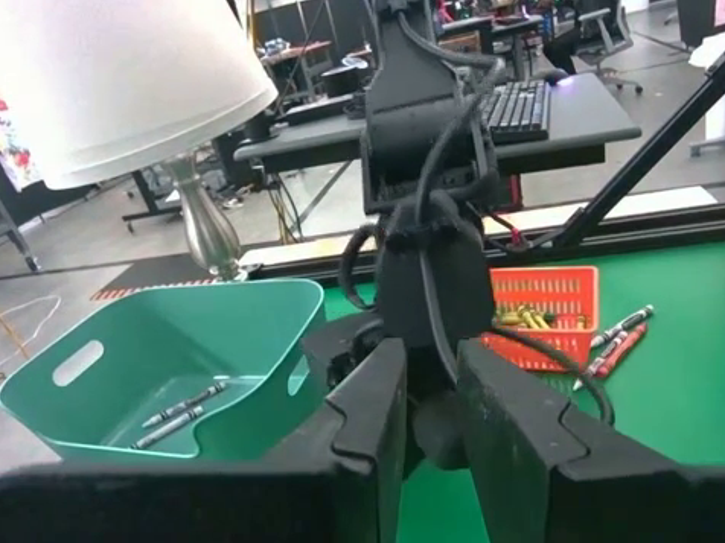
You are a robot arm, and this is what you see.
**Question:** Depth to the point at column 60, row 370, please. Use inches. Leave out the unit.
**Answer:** 20.5

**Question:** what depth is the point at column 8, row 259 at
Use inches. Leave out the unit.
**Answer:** 174.5

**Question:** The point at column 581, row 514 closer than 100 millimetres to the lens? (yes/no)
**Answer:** Yes.

